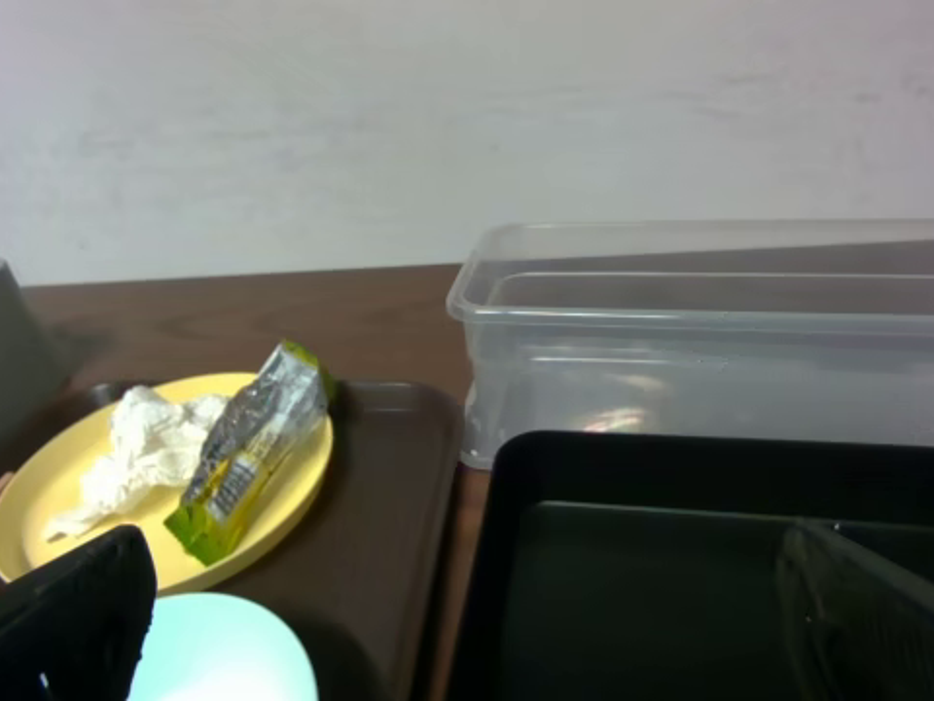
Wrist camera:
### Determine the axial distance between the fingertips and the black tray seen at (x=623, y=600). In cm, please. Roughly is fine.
14cm

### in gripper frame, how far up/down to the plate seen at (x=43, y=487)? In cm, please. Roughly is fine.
Down by 15cm

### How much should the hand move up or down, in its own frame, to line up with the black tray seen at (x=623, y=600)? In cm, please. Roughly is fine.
Down by 15cm

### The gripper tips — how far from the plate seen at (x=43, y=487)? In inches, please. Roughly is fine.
14in

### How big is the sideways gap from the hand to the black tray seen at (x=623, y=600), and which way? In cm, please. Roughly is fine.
Right by 8cm

